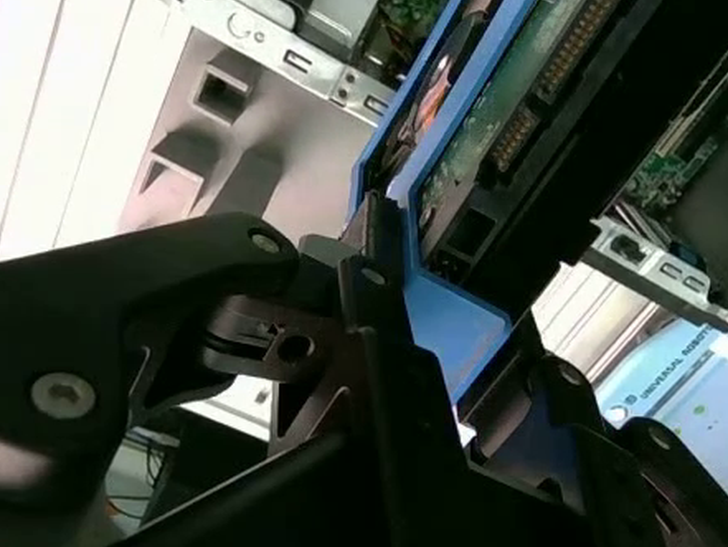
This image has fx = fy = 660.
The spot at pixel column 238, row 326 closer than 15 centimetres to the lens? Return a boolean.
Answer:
True
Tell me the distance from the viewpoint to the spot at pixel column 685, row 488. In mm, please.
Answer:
109 millimetres
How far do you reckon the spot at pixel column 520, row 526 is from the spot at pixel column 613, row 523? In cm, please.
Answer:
1.3 centimetres
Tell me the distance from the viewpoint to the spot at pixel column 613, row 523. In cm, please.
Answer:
8.5 centimetres
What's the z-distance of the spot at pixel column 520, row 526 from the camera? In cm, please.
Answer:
8.4 centimetres
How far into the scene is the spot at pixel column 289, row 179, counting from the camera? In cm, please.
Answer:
47.4 centimetres
